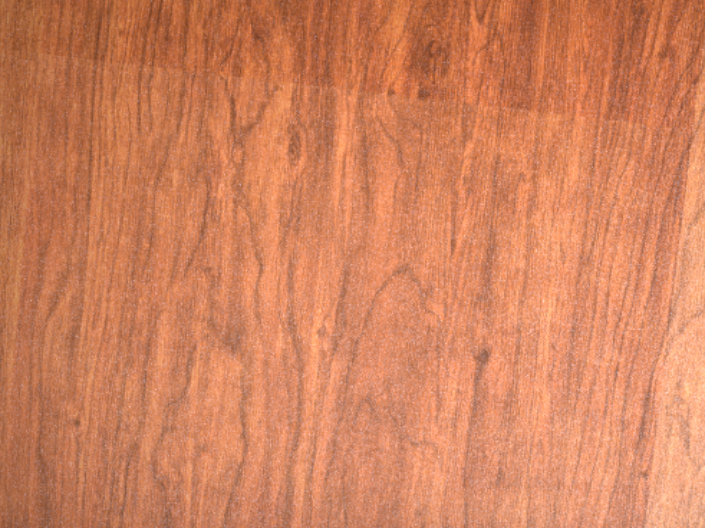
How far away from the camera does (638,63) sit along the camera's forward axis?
268 centimetres

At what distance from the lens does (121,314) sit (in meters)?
2.57

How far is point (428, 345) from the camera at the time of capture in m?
2.63

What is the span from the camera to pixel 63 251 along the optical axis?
101 inches

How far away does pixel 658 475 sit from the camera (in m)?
2.68

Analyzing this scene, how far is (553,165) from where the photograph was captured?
266 cm

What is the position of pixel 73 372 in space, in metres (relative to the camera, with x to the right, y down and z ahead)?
(-0.56, 0.22, 2.56)

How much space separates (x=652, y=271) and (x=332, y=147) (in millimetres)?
717

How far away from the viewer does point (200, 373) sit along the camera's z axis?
8.49ft

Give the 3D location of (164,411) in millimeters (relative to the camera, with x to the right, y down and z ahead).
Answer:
(-384, 300, 2579)

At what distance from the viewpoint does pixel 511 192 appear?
2.65 metres

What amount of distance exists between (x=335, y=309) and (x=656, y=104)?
79cm

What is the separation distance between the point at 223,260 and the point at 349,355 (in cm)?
32

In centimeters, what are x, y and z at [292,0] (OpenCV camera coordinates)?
(-12, -53, 261)

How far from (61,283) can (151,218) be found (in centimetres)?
22

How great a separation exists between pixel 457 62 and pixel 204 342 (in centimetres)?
77

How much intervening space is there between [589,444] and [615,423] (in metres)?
0.07

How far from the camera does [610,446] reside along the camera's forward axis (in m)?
2.67
